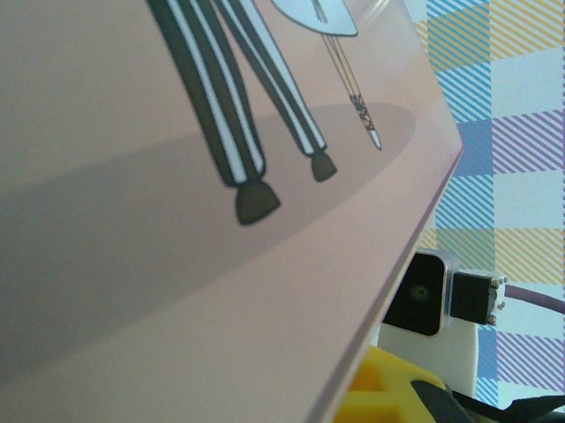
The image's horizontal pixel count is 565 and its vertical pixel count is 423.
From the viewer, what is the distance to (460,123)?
0.565m

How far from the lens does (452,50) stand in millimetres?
557

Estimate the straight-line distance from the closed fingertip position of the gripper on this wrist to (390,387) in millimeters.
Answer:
38

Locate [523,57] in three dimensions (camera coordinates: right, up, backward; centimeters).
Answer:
(36.7, 23.2, -51.3)

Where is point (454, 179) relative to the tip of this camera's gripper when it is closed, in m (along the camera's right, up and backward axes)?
(0.296, 0.091, -0.487)

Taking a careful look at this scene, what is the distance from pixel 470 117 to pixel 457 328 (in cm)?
49.4

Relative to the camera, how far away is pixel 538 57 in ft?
1.652

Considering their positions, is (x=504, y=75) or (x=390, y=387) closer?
(x=390, y=387)

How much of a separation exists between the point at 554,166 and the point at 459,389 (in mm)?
497

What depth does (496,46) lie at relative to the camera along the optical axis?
0.527 metres

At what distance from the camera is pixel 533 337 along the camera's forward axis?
21.65 inches

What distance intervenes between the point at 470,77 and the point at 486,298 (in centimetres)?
50.7

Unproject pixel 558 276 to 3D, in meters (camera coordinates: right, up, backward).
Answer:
(0.430, -0.097, -0.524)

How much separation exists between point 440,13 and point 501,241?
1.257 ft

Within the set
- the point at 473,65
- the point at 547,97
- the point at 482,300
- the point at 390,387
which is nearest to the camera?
the point at 390,387

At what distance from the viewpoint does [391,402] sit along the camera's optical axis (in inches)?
2.25

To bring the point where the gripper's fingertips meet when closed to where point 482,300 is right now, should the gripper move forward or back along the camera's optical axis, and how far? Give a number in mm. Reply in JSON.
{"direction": "forward", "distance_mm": 73}

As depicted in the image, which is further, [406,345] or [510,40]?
[510,40]

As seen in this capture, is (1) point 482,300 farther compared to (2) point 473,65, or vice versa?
(2) point 473,65

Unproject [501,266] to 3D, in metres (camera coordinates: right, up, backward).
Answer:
(0.366, -0.088, -0.560)

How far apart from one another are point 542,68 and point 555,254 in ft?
0.913

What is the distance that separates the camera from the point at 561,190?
509 millimetres

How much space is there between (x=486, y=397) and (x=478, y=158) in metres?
0.414

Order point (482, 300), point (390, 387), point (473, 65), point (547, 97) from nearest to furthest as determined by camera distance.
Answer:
point (390, 387) < point (482, 300) < point (547, 97) < point (473, 65)

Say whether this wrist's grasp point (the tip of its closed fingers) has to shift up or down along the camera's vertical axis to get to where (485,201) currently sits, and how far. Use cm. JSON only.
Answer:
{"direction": "up", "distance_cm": 5.4}

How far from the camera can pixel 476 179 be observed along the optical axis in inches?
22.16

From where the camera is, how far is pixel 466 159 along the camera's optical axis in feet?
1.860
